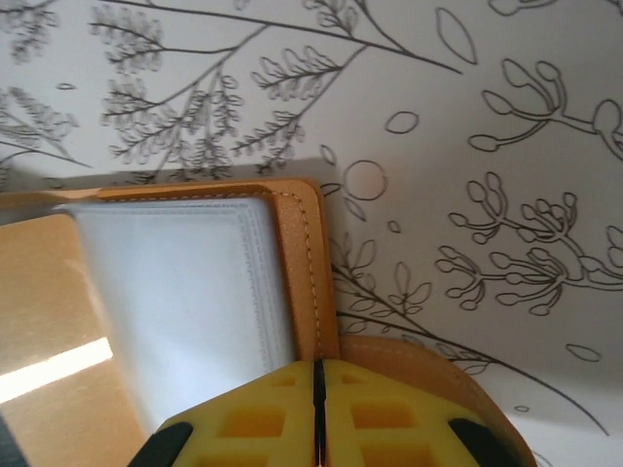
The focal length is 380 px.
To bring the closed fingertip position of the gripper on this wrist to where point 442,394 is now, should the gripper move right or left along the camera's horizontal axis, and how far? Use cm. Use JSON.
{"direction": "right", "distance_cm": 2.9}

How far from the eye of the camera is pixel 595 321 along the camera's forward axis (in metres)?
0.077

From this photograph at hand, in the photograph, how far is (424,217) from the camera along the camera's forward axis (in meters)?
0.080

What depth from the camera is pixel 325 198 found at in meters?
0.085

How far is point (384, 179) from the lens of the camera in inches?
3.13

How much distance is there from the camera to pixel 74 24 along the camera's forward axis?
87mm

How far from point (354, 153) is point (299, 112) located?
0.014m

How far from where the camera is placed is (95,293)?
0.357ft

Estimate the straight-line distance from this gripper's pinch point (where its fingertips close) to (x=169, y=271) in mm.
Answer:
46

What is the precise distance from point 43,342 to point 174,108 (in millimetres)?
78

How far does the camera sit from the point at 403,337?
91 mm

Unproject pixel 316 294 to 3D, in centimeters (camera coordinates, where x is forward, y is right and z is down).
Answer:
(8.7, 0.1, 1.4)

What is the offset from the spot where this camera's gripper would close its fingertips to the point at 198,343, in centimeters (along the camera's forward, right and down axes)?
(0.7, -3.2, -0.6)

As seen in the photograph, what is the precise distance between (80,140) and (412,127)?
8.3 centimetres

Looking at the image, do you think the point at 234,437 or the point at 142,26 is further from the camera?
the point at 142,26

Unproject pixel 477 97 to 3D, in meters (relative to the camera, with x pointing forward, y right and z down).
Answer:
(0.070, 0.030, -0.025)

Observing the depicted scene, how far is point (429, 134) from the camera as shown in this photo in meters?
0.074

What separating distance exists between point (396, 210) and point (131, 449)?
117 mm

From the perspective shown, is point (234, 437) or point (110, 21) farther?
point (110, 21)

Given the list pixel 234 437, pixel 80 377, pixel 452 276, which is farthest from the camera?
pixel 80 377

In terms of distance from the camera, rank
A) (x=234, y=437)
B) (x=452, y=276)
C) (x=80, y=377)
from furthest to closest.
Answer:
(x=80, y=377) > (x=452, y=276) > (x=234, y=437)

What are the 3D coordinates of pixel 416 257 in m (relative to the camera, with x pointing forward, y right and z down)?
(0.083, 0.022, 0.005)

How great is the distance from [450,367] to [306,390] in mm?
37

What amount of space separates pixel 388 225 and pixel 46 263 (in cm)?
9.2

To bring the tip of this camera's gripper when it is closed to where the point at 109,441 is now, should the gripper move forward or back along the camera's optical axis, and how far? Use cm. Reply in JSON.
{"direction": "forward", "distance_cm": 2.7}

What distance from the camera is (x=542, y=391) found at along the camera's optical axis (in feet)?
0.281
